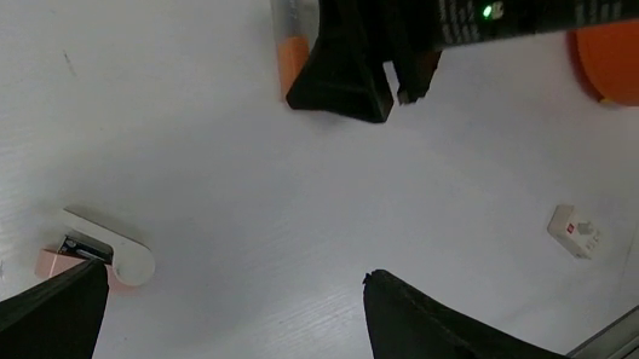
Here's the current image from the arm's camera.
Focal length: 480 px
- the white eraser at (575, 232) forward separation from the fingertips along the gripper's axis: 20.3 centimetres
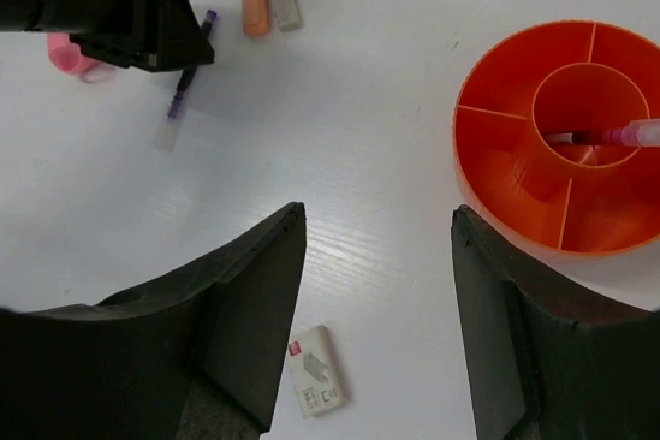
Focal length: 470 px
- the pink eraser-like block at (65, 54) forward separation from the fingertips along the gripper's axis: 25.4 centimetres
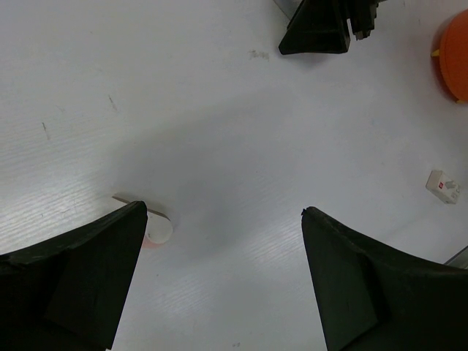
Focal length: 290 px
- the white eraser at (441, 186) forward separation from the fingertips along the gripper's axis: 18.3 centimetres
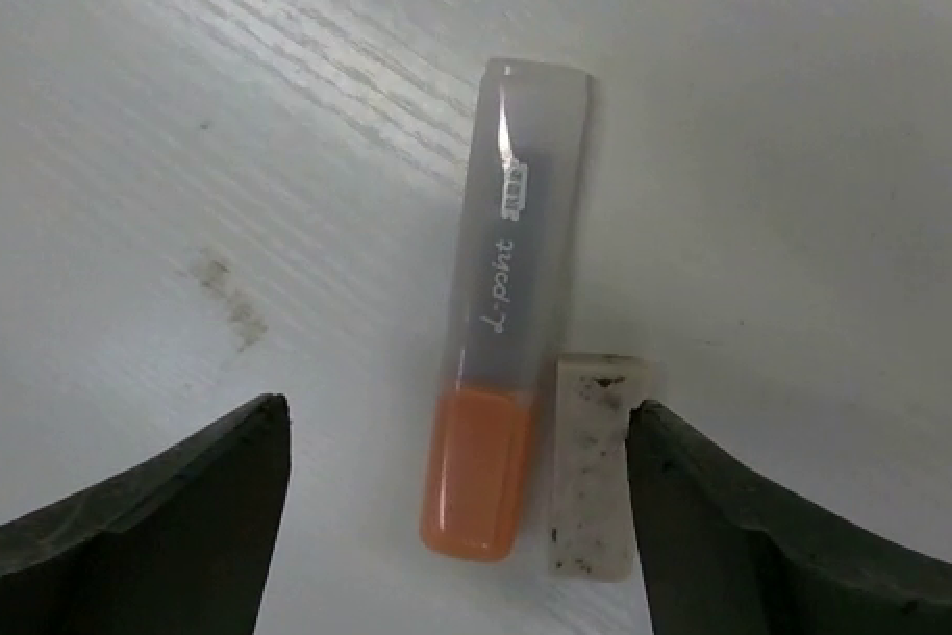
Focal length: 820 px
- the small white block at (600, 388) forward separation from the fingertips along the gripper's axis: 2.5 centimetres
